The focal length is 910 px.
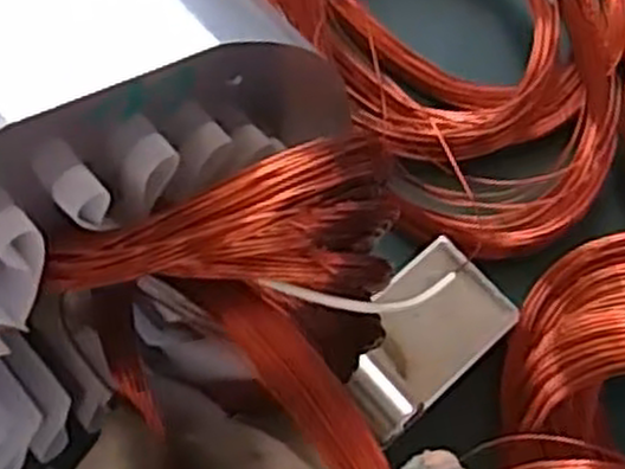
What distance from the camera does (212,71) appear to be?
6.63 inches

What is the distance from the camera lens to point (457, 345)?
291 mm

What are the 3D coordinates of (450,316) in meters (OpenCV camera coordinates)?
(0.045, 0.026, 0.293)

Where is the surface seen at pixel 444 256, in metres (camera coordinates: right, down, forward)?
(0.044, 0.007, 0.301)

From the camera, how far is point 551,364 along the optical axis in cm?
29.2

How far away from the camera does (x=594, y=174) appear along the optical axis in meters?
0.321

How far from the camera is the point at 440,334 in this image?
29.1 cm

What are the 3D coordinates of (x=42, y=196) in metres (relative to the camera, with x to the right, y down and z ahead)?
(-0.047, -0.007, 0.166)

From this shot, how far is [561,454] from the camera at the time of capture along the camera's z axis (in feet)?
0.922

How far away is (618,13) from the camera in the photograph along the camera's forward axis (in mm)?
348

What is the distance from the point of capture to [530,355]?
295mm

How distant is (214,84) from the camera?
0.174 m
